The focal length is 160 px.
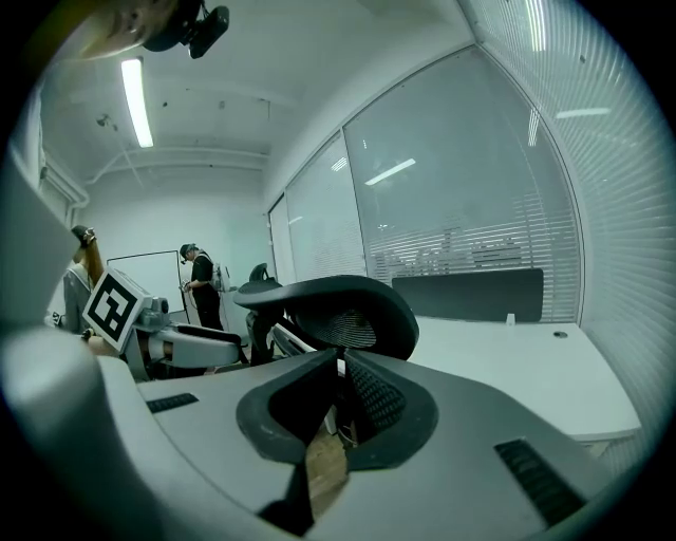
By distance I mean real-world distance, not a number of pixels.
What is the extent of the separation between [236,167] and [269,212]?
1301 mm

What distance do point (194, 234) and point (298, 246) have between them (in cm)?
204.8

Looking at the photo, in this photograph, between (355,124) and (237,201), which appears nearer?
(355,124)

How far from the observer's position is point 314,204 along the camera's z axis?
1.640 metres

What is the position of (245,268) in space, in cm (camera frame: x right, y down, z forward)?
(-172.3, -1.5, 269.6)

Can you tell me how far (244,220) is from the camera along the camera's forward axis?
2.737 metres

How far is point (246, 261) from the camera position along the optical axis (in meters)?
2.718

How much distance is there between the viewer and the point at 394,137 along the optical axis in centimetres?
86.8

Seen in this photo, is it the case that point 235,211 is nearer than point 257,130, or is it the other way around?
point 257,130

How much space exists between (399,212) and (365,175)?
422mm

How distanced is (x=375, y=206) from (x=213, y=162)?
3.289 metres

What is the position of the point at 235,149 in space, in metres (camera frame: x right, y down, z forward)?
(-1.969, -2.275, 2.278)

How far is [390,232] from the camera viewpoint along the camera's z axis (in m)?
1.015

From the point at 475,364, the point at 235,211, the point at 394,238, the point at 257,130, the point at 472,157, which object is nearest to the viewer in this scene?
the point at 475,364

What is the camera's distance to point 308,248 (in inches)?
71.55

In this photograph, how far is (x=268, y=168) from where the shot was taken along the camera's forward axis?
2608 mm

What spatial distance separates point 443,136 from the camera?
2.122ft

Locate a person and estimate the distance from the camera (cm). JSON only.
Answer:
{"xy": [201, 287], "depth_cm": 177.5}
